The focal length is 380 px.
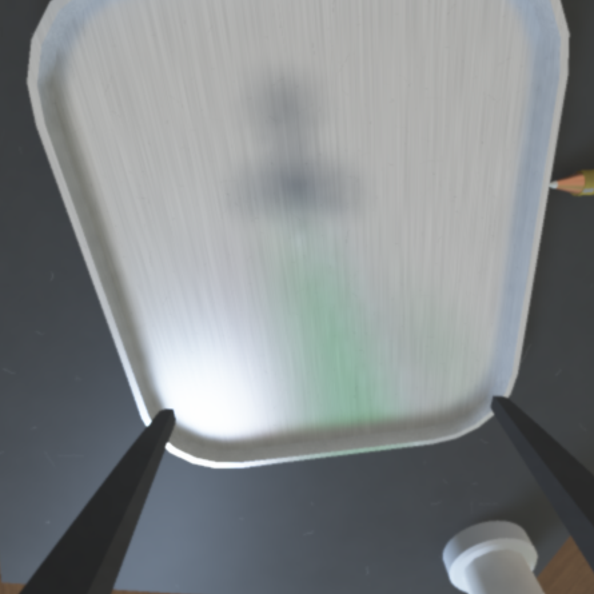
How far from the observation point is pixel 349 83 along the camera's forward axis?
0.201 meters

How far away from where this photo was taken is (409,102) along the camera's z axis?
205 mm

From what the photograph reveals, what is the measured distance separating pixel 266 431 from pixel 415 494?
16.3 cm

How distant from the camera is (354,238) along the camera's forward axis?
240mm

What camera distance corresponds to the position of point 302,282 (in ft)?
0.831

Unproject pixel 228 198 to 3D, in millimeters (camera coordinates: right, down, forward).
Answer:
(-41, -60, 227)

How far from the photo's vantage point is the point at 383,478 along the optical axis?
34.6cm

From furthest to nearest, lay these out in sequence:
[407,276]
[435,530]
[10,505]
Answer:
[435,530]
[10,505]
[407,276]

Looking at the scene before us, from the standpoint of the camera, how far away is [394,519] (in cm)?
37.2

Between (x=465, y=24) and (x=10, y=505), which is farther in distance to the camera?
(x=10, y=505)

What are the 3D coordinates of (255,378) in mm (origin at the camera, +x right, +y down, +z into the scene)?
(-30, 60, 287)

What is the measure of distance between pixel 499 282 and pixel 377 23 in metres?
0.180

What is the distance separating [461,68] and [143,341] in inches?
10.28

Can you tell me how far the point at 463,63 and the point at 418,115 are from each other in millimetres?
34

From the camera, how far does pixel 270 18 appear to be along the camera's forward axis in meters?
0.187

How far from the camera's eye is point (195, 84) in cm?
20.0

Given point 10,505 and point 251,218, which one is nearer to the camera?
point 251,218
